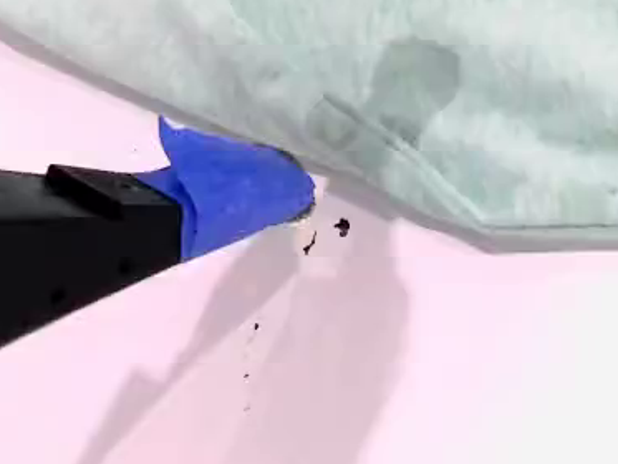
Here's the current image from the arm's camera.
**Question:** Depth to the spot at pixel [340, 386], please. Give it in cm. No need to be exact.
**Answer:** 14 cm

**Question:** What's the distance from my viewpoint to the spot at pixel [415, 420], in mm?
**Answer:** 131 mm

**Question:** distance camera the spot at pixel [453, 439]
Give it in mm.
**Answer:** 127 mm

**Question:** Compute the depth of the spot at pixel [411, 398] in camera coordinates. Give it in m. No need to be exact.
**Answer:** 0.13 m

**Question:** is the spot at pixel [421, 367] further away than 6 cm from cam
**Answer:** yes

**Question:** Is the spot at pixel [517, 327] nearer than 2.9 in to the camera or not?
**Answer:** no

